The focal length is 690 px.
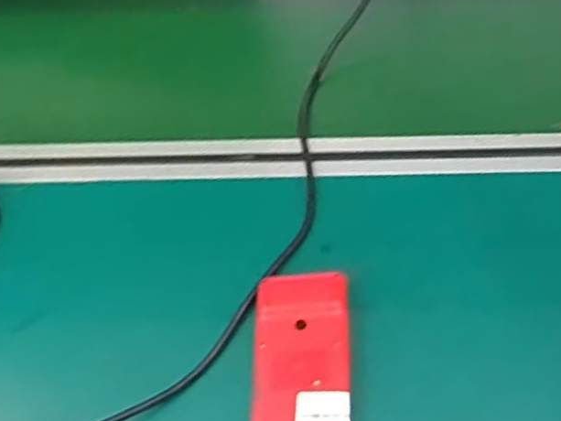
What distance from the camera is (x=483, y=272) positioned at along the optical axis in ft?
1.62

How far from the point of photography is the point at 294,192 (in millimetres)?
549

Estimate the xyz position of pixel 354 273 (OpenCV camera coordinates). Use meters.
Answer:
(0.054, 0.046, 0.497)

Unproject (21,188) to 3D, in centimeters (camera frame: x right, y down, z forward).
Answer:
(-20.1, -1.7, 59.5)

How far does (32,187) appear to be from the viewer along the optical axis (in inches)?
23.45

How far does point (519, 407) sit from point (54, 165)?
1.367ft

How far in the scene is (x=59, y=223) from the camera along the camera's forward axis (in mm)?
581

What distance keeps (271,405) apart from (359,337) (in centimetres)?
7.6

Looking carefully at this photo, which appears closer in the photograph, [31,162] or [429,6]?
[31,162]

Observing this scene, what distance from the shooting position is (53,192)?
0.59 meters

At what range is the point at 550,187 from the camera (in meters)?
0.52

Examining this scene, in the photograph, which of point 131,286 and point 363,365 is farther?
point 131,286

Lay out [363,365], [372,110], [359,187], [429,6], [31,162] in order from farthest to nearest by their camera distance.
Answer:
[372,110], [429,6], [31,162], [359,187], [363,365]

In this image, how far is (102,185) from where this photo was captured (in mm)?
594

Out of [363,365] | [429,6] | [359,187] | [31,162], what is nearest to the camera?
[363,365]

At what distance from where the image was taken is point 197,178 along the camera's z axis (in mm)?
582

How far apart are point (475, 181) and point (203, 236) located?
21.9 cm

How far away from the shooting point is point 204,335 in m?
0.53

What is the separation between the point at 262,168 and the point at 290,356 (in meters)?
0.17

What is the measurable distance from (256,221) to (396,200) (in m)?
0.11

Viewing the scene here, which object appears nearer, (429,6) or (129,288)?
(129,288)

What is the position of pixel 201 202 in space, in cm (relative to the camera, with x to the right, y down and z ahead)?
(-6.0, -0.6, 56.9)

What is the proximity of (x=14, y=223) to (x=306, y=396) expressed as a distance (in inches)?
11.12
